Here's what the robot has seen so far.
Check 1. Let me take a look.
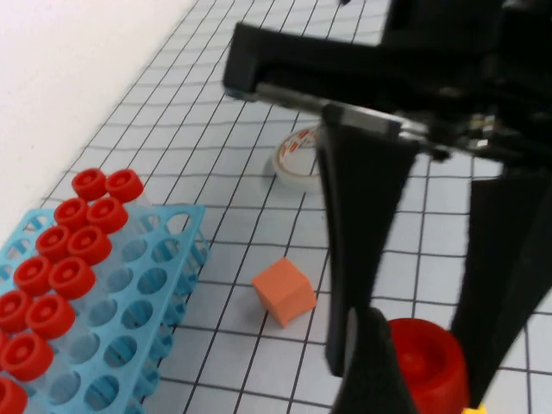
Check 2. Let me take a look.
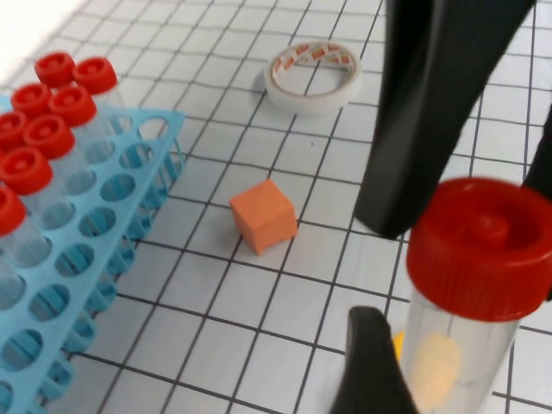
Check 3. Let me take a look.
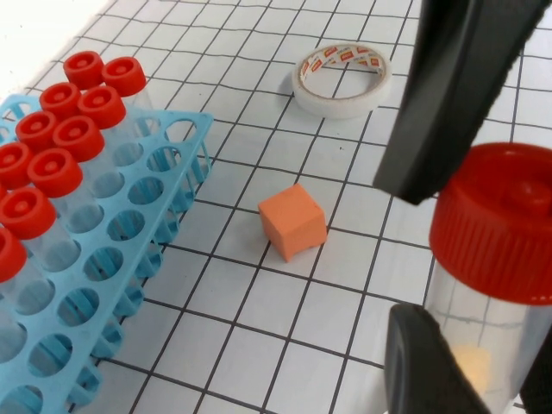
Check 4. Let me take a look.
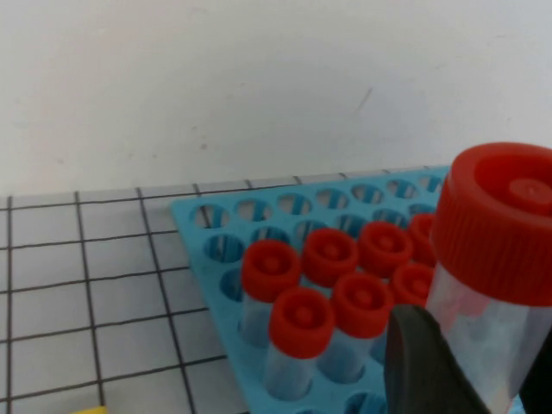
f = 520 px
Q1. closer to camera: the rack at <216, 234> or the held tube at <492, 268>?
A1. the held tube

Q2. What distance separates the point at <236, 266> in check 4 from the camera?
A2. Roughly 13.2in.

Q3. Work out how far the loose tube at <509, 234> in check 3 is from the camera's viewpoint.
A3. The camera is 3.7in from the loose tube at <509, 234> in check 3.

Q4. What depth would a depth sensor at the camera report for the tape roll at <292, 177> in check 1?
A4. About 21.2in from the camera.

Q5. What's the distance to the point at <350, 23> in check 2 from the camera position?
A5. Depth: 22.7in.

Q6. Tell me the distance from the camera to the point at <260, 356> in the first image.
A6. Approximately 16.4in.

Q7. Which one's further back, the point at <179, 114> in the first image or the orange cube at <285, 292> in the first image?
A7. The point at <179, 114> in the first image is the farther one.

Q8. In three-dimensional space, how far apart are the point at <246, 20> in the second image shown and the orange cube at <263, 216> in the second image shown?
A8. I get 12.8in.

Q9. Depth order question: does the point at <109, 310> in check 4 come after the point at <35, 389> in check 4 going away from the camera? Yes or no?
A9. Yes.

